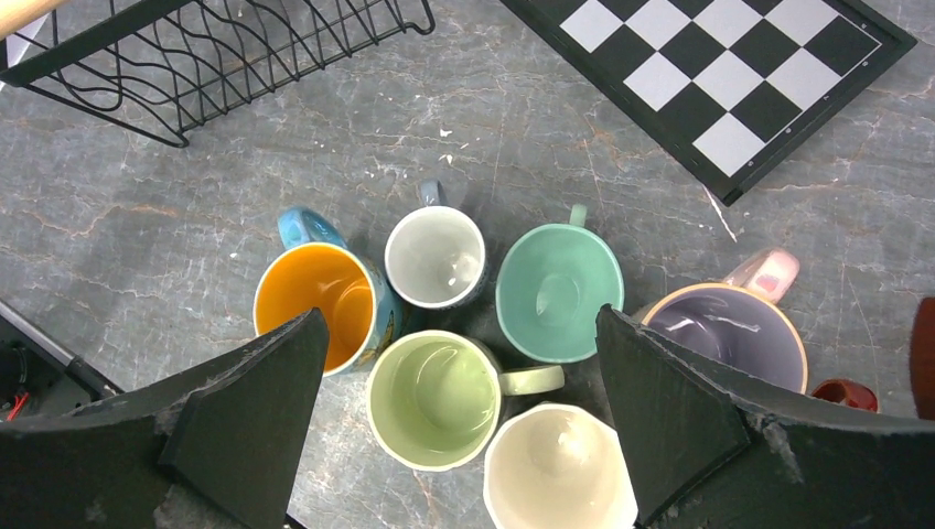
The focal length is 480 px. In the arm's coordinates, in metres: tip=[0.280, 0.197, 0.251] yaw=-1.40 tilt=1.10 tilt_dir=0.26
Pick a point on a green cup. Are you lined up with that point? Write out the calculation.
Green cup: pixel (559, 280)
Where the gripper would land, going straight down: (512, 343)
Offset right in the image: about 0.034 m
Offset up in the image: about 0.052 m
Image right, in the arm's axes = (cos(yaw), sin(yaw)) = (cos(-1.40), sin(-1.40)) = (0.170, -0.985)
Image up, in the arm's axes = (-sin(yaw), cos(yaw)) = (0.985, 0.170)
Move = offset right * image right + offset up * image up = 0.034 * (0.170, -0.985) + 0.052 * (0.985, 0.170) = (0.057, -0.025) m
Target = tip + move = (0.280, 0.197) + (0.057, -0.025) = (0.337, 0.172) m
Length of the move = sqrt(0.057^2 + (-0.025)^2) = 0.062 m
Lined up (within 0.02 m)? 0.062 >= 0.02, so no
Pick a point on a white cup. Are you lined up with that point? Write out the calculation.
White cup: pixel (437, 252)
Where the gripper would land, going straight down: (512, 343)
Offset right in the image: about -0.054 m
Offset up in the image: about 0.066 m
Image right, in the arm's axes = (cos(yaw), sin(yaw)) = (cos(-1.40), sin(-1.40)) = (0.170, -0.985)
Image up, in the arm's axes = (-sin(yaw), cos(yaw)) = (0.985, 0.170)
Move = offset right * image right + offset up * image up = -0.054 * (0.170, -0.985) + 0.066 * (0.985, 0.170) = (0.056, 0.064) m
Target = tip + move = (0.280, 0.197) + (0.056, 0.064) = (0.336, 0.261) m
Length of the move = sqrt(0.056^2 + 0.064^2) = 0.085 m
Lined up (within 0.02 m)? 0.085 >= 0.02, so no
